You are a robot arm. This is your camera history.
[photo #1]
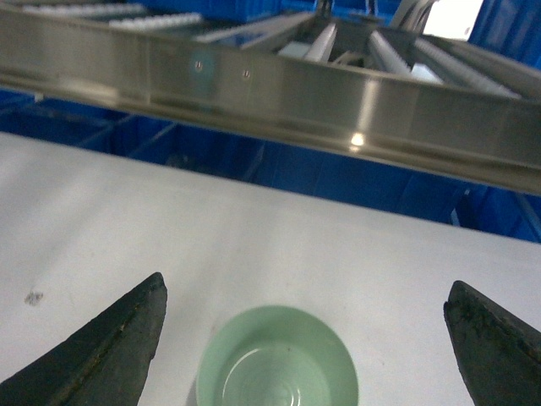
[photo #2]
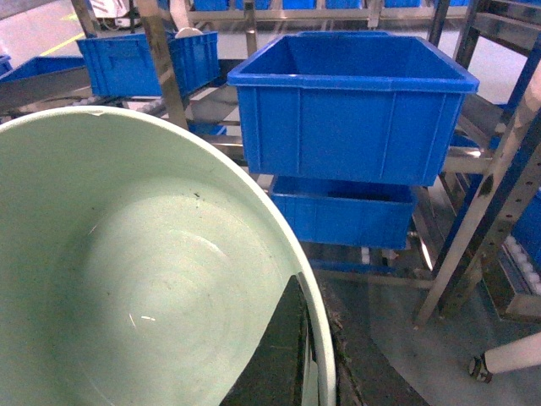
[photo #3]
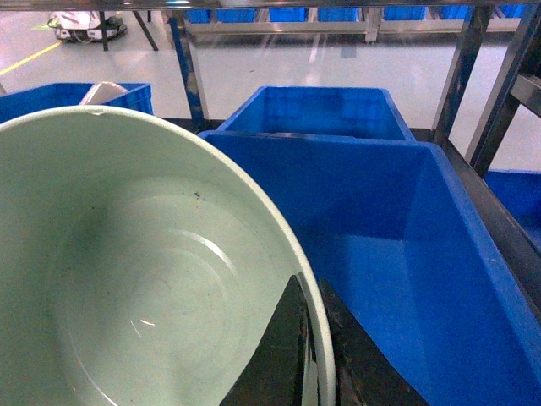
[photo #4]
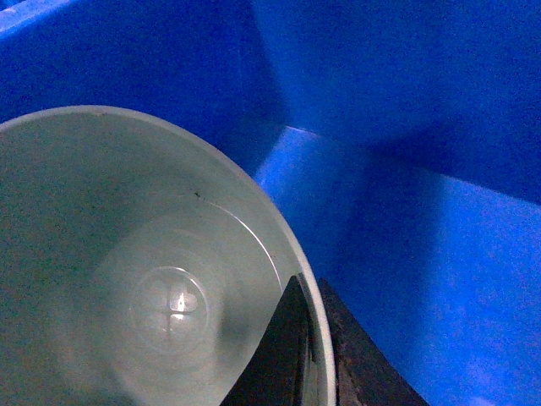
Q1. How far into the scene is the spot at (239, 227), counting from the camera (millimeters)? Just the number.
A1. 98

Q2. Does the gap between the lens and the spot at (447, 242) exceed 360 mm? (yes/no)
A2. No.

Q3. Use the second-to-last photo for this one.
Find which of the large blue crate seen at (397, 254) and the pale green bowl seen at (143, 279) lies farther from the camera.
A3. large blue crate

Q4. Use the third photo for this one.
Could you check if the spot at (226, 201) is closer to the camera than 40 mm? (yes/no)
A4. No.

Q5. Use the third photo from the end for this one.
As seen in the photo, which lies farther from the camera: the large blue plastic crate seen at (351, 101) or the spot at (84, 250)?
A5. large blue plastic crate seen at (351, 101)

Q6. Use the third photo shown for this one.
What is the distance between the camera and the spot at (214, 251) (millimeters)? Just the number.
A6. 113

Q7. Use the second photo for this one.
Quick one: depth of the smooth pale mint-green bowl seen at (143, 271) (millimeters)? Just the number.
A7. 119

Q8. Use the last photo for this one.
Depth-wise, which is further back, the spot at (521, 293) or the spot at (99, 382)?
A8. spot at (521, 293)

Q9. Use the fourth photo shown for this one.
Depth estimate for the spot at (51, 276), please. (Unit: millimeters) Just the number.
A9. 113

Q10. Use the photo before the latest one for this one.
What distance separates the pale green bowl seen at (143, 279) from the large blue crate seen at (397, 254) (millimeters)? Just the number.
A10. 478

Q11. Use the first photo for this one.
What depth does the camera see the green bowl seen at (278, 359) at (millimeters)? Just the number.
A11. 302

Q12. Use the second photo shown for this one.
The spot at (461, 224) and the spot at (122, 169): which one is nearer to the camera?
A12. spot at (122, 169)

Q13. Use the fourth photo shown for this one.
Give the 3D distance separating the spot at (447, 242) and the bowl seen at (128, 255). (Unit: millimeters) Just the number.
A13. 258

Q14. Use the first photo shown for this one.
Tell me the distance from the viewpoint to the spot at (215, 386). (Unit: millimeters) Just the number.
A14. 266

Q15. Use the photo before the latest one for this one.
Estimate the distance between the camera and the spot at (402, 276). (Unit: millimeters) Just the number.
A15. 496

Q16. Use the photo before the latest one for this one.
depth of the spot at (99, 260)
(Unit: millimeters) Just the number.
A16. 120

